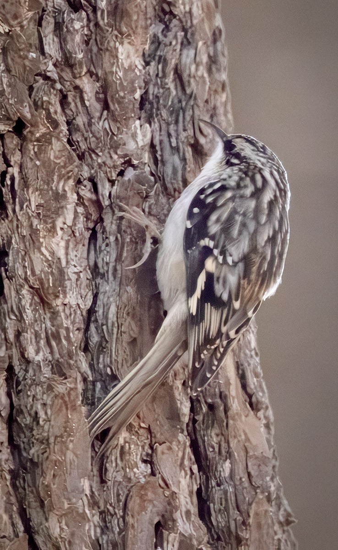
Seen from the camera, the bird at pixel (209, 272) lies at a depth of eighteen centimetres.
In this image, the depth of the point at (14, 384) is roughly eighteen centimetres.
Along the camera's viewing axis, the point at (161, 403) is eighteen centimetres out.
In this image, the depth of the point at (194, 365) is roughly eighteen centimetres.
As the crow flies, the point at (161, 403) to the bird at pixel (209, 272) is four centimetres.
